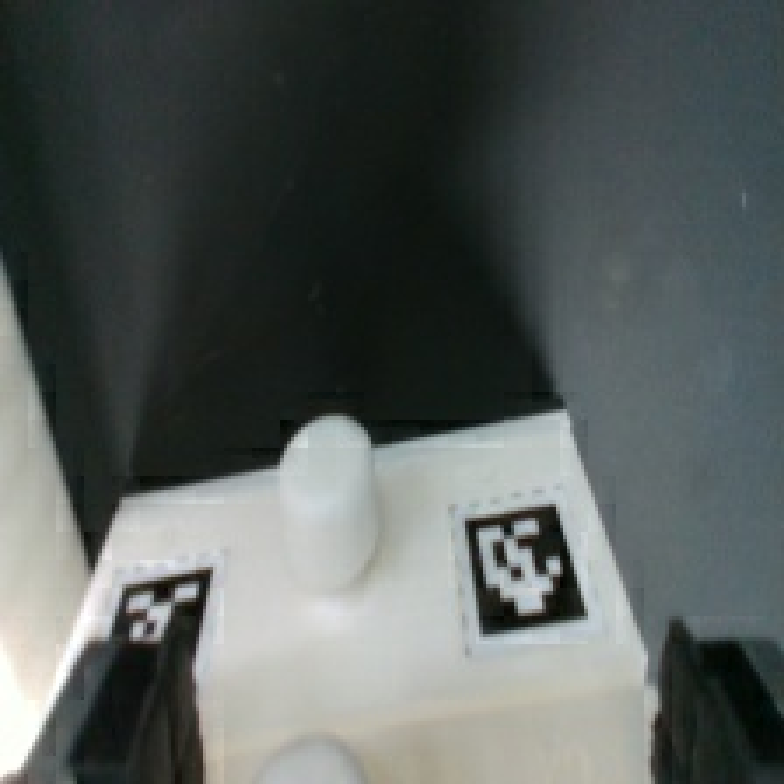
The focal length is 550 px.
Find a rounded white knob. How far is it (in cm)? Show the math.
Location: (327, 484)
Edges: (285, 508), (376, 499)
Size in pixels = sqrt((376 - 285)**2 + (508 - 499)**2) = 91 px
Physical size ~ 1.7 cm
Depth = focal length * physical size / size in pixels = 550 * 1.7 / 91 = 10.3 cm
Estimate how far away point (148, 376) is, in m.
0.130
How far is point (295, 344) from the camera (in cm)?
12.9
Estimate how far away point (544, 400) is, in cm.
13.5
